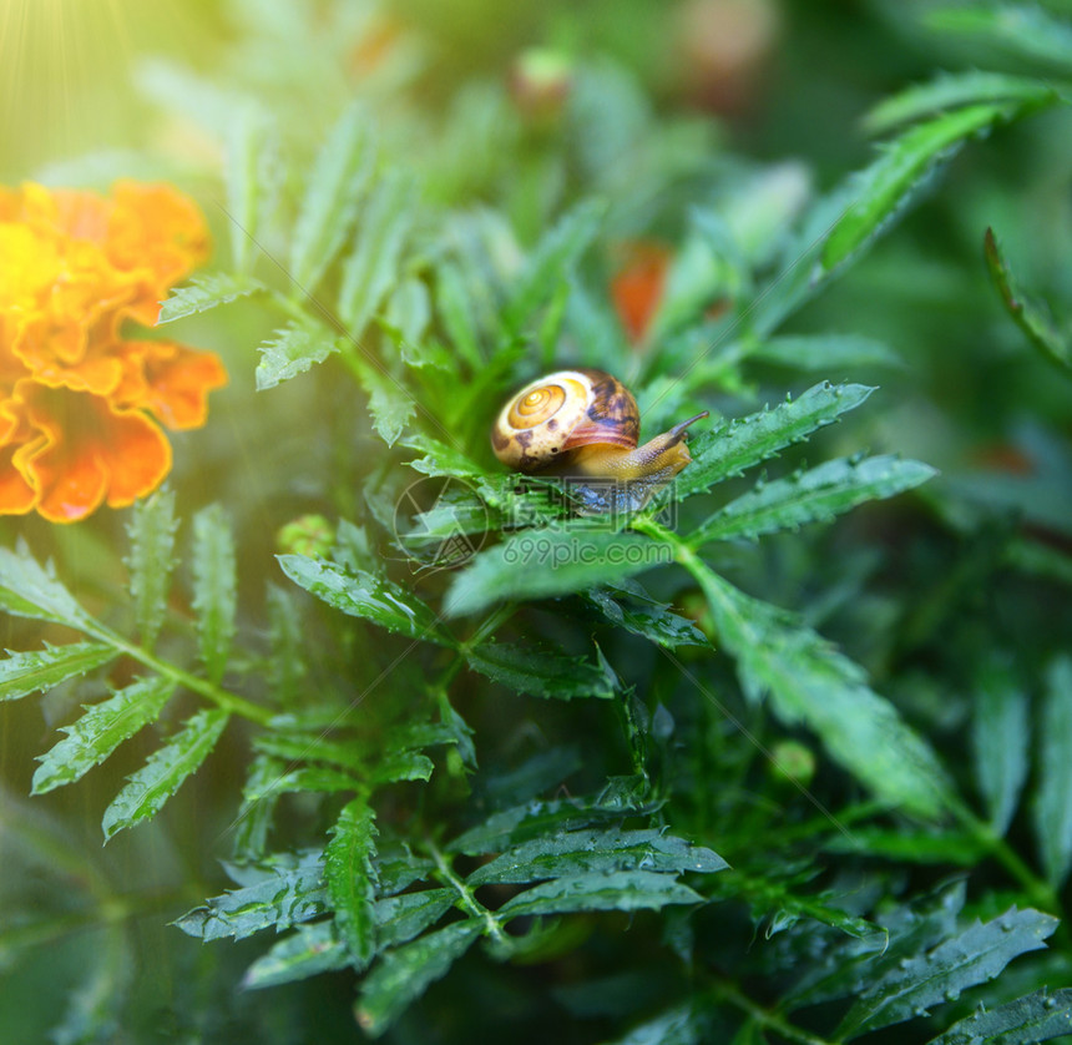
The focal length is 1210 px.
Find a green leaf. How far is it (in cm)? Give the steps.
Location: (824, 697)
Endpoints: (689, 568), (946, 807)
Apparent size = √((946 − 689)² + (807 − 568)²) = 351 px
True size ≈ 3.9 cm
Distance from the camera = focal length × true size ÷ apparent size = 1210 × 3.9 ÷ 351 = 13.4 cm
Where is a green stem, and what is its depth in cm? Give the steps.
Location: (183, 677)
Endpoints: (84, 627), (271, 720)
Apparent size = √((271 − 84)² + (720 − 627)²) = 209 px
True size ≈ 2.8 cm
Distance from the camera = focal length × true size ÷ apparent size = 1210 × 2.8 ÷ 209 = 16.2 cm
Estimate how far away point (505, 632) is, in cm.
15.8
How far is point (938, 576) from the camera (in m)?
0.22
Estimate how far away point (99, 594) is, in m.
0.18
